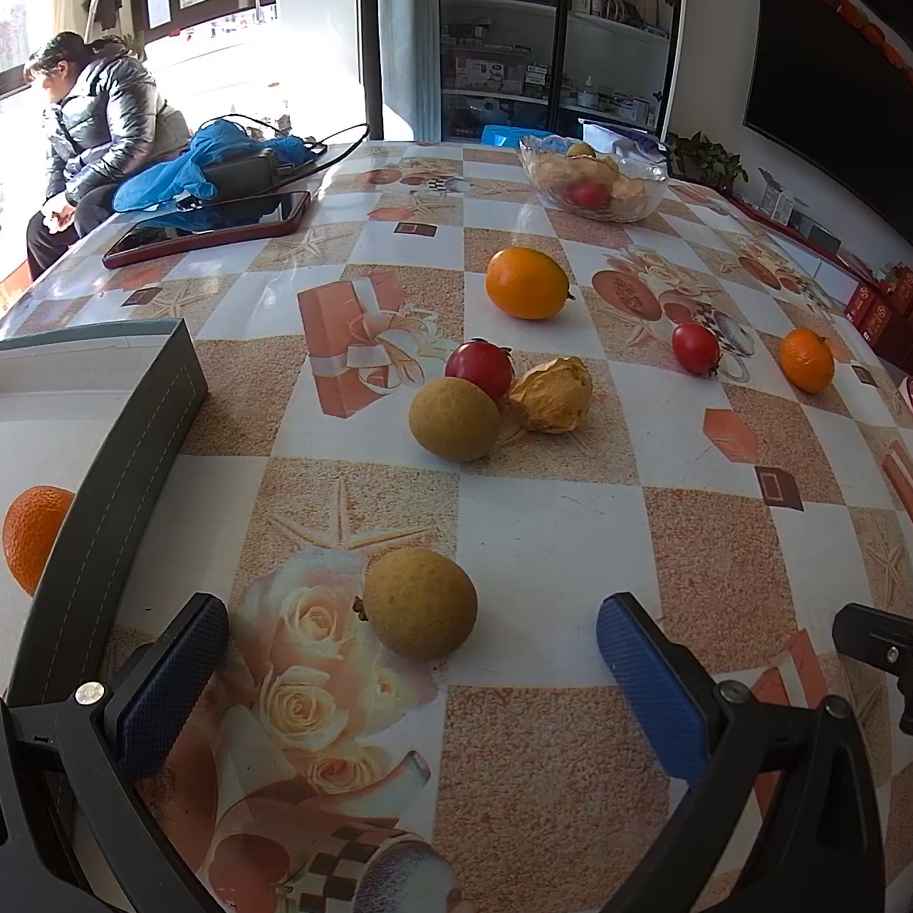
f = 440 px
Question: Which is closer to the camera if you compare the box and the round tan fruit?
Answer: the round tan fruit

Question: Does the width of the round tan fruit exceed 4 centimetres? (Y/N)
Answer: N

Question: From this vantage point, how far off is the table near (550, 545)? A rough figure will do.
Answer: roughly 12 centimetres

